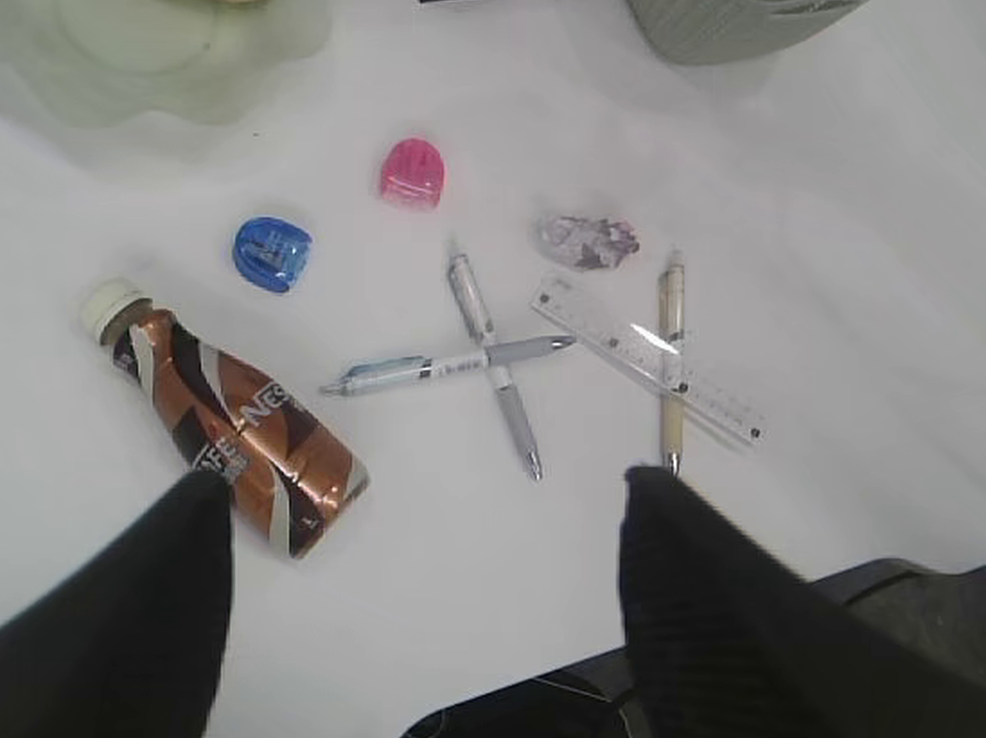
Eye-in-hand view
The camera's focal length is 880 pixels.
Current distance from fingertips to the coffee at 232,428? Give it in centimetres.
30.8 centimetres
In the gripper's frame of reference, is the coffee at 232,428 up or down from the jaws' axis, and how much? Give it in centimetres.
13.3 centimetres down
